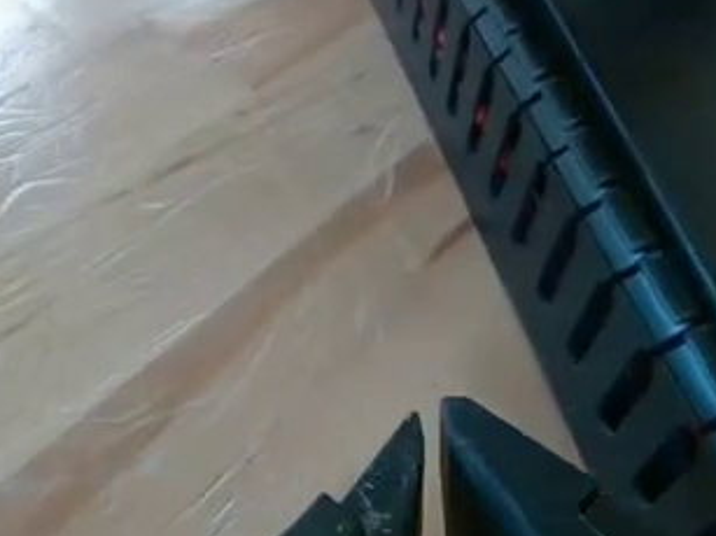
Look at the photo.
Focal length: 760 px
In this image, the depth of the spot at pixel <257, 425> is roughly 6 inches.
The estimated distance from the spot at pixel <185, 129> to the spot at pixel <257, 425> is 3 inches.
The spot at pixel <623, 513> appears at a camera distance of 3 inches.
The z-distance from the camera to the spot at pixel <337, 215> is 7 inches.
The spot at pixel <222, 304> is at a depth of 6 inches.
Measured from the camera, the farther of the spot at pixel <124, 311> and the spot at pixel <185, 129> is the spot at pixel <185, 129>.
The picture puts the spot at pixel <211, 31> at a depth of 9 inches.
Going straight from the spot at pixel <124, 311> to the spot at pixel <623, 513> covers 5 inches.
